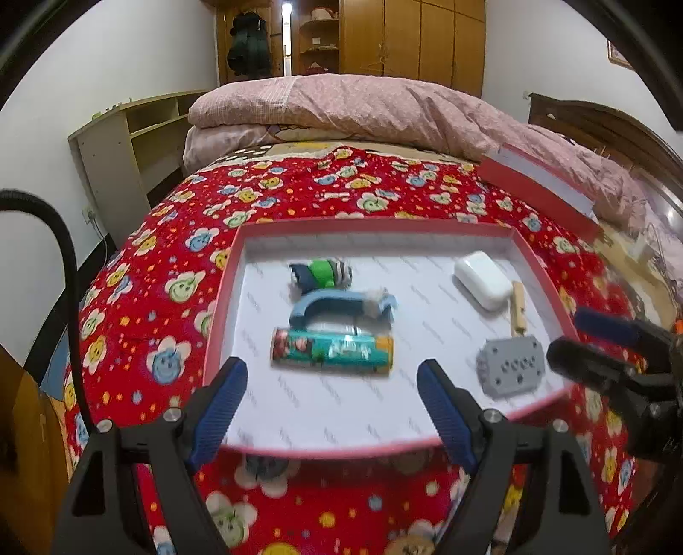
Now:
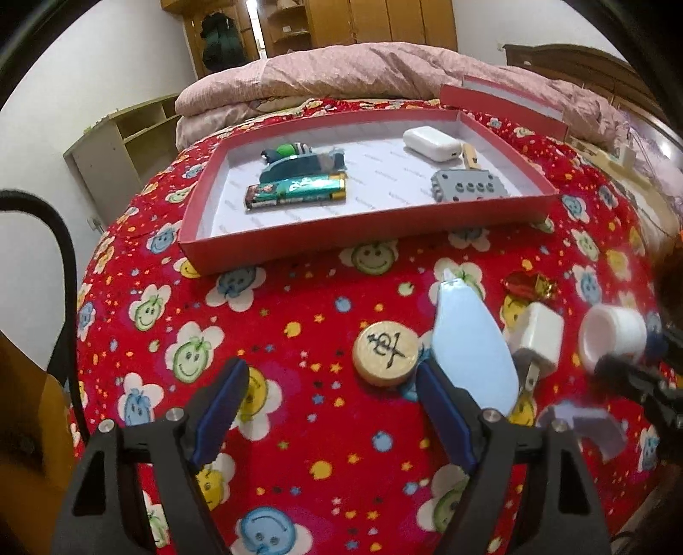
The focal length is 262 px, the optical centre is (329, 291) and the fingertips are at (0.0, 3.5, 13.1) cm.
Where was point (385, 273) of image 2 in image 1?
[418, 473]
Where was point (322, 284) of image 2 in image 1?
[358, 481]
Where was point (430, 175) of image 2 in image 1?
[479, 341]
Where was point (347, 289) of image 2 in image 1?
[381, 488]
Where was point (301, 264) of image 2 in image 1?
[338, 463]
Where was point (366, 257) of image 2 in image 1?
[402, 457]
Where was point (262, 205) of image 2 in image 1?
[293, 364]
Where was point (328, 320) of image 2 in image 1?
[361, 515]
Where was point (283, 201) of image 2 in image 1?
[319, 365]
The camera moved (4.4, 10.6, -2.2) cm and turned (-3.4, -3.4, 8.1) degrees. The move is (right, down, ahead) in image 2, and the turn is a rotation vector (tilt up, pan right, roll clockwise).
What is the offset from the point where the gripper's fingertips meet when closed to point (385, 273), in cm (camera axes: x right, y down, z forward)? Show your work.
Same point in image 1: (418, 473)
Lens distortion: too large to triangulate
Depth ≈ 15.0 cm
Right of the camera = (x - centre x) * depth / focal length = (385 - 329) * 15.0 / 262 = 3.2 cm
Down from the camera = (y - centre y) * depth / focal length = (273 - 291) * 15.0 / 262 = -1.0 cm
Offset = (right, down, depth) - fingertips = (3.2, -1.0, 15.0) - (0.0, 3.5, 13.1) = (3.2, -4.5, 1.9) cm
Is that point where the fingertips would close? no
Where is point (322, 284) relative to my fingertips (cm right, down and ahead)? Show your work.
Same point in image 1: (358, 481)
Lens distortion: too large to triangulate
Depth ≈ 15.1 cm
Right of the camera = (x - centre x) * depth / focal length = (322 - 329) * 15.1 / 262 = -0.4 cm
Down from the camera = (y - centre y) * depth / focal length = (284 - 291) * 15.1 / 262 = -0.4 cm
Offset = (right, down, depth) - fingertips = (-0.4, -0.4, 15.1) - (0.0, 3.5, 13.1) = (-0.4, -3.9, 2.0) cm
Is that point where the fingertips would close? no
